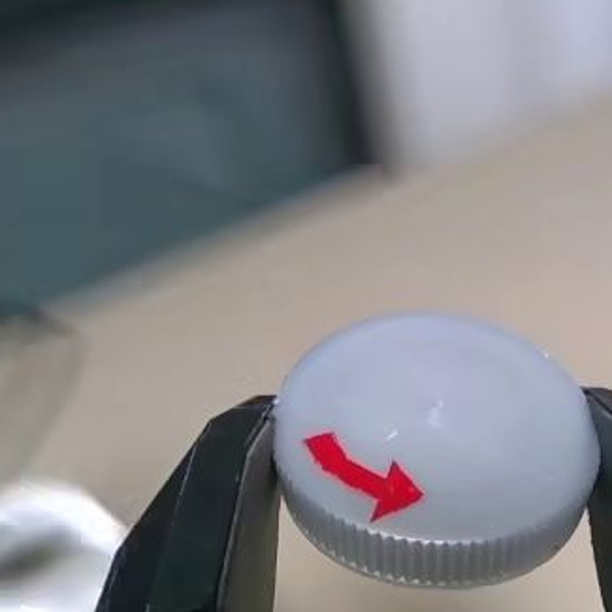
how wide the cap is?

52 millimeters

How far off is the cap from whoever took this picture?

116 millimeters

